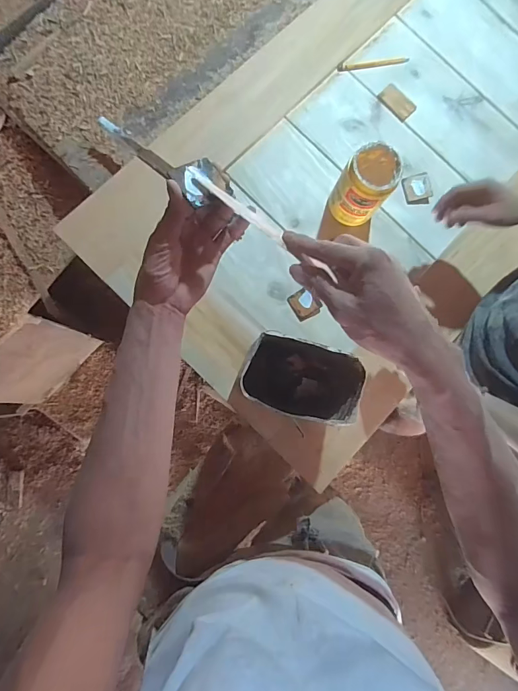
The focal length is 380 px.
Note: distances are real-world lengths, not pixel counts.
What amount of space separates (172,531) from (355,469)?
0.892m

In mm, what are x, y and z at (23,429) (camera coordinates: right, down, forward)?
(-890, 318, 1447)

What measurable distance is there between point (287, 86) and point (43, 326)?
82.4cm

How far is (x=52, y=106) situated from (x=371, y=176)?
0.671m

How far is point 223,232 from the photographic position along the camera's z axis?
0.468 metres

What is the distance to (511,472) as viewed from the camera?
334 millimetres

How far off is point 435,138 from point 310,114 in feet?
0.885

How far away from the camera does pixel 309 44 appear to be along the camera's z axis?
80.5 cm

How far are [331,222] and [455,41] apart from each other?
0.518m

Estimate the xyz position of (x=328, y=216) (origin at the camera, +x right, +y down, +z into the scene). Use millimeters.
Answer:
(140, -260, 771)

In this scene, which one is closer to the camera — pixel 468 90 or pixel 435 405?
pixel 435 405

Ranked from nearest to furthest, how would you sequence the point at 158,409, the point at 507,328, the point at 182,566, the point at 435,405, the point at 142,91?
the point at 435,405 < the point at 158,409 < the point at 507,328 < the point at 182,566 < the point at 142,91

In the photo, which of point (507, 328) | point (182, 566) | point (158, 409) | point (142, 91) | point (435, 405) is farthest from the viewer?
point (142, 91)

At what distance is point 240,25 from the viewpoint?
848 mm

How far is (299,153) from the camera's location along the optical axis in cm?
78.4

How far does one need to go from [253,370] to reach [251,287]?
17.6cm

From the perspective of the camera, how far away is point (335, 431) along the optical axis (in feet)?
2.344

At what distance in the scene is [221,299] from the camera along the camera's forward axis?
0.725 meters

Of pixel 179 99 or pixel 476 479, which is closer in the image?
pixel 476 479

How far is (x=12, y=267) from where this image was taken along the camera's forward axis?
0.919 metres

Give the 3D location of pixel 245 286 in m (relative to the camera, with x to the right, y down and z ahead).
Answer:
(-0.026, -0.115, 0.748)

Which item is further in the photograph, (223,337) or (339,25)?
(339,25)

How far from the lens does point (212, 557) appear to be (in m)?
0.750
